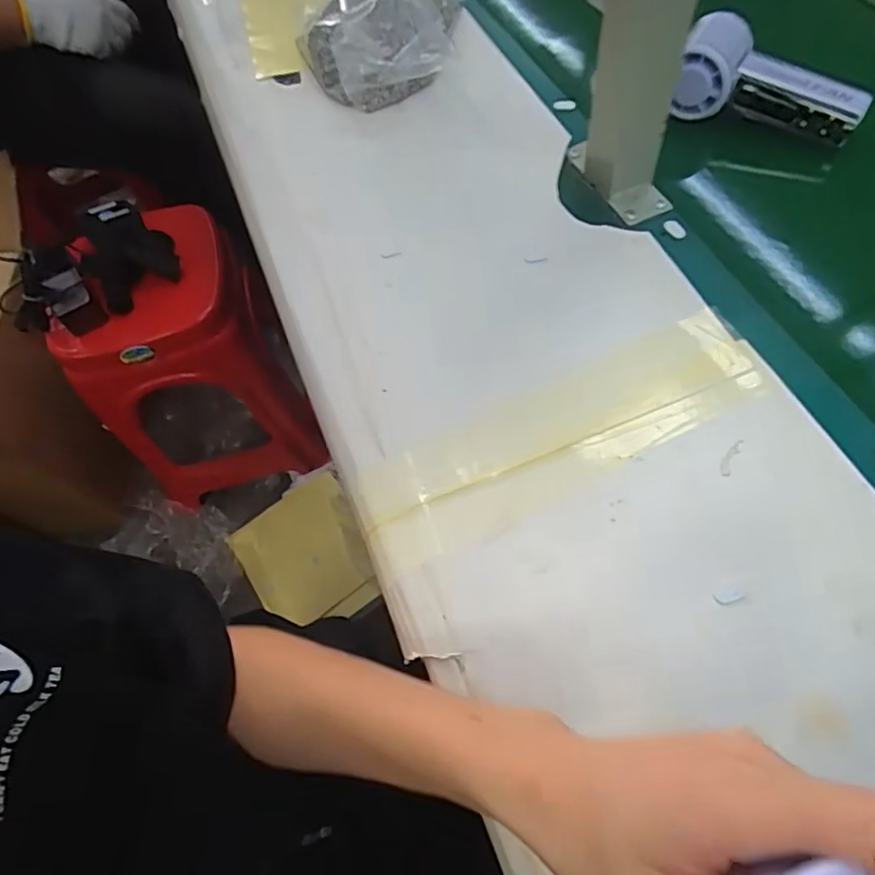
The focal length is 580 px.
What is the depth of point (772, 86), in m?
0.444
